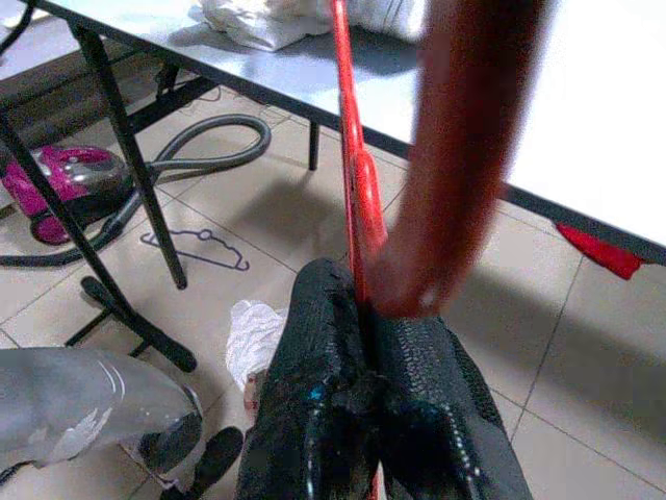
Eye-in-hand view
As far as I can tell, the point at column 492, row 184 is 5.6 cm from the camera.
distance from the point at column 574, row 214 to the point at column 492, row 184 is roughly 24.8 cm
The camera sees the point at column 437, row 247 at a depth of 6.1 cm.
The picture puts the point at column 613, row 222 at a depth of 26.5 cm.
